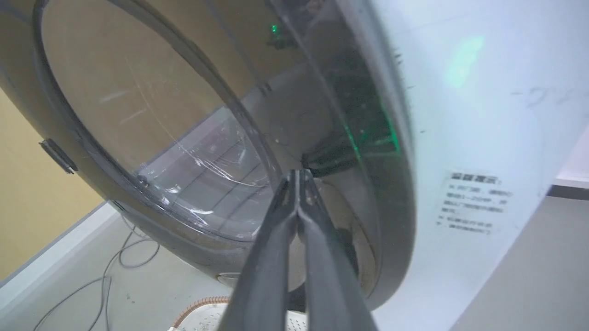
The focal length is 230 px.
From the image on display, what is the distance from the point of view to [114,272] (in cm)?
73.7

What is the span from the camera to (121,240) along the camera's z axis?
845 mm

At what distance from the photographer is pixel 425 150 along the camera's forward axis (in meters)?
0.116

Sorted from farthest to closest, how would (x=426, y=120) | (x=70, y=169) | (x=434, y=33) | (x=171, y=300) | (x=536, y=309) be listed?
(x=171, y=300) > (x=536, y=309) > (x=70, y=169) > (x=426, y=120) > (x=434, y=33)

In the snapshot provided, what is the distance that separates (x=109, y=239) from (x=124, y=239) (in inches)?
3.04

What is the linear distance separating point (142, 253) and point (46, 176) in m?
0.453

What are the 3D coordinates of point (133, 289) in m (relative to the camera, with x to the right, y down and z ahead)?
(-0.498, 0.386, 0.673)

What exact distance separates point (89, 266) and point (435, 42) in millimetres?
1136

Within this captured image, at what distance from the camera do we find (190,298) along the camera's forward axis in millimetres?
615

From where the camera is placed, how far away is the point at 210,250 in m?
0.337

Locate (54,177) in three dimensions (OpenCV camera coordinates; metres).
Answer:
(-0.886, 0.047, 0.787)

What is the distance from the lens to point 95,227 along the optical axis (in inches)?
36.14

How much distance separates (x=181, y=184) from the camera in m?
0.372

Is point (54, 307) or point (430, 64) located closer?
point (430, 64)

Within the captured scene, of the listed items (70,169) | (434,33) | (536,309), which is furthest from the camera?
(536,309)

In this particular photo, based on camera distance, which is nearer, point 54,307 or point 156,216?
point 156,216

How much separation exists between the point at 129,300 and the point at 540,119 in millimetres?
916

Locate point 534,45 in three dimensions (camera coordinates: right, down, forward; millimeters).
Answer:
(88, -44, 77)

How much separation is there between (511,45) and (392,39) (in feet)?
0.142

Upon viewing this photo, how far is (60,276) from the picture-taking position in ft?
2.516

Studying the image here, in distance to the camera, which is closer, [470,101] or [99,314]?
[470,101]

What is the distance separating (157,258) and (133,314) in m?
0.173

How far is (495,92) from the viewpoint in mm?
92
